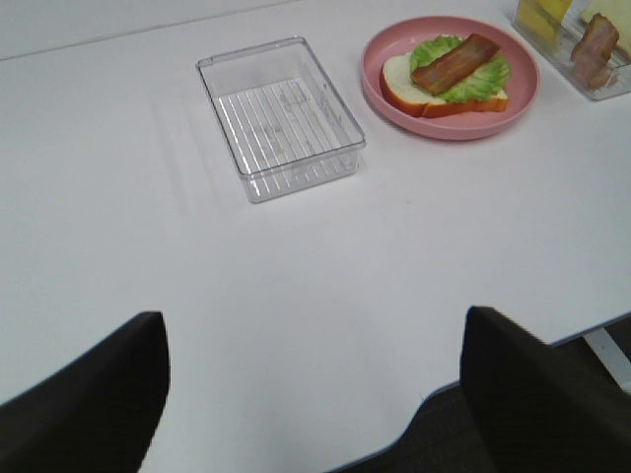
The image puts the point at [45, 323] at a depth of 0.42 m.
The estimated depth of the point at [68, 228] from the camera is 0.48 m.
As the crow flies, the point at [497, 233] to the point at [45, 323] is 0.42 m.
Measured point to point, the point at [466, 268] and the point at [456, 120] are 0.19 m apart.
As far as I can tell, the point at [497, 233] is 0.48 m from the camera.
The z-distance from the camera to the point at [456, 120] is 0.56 m.
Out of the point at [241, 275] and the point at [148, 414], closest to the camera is the point at [148, 414].
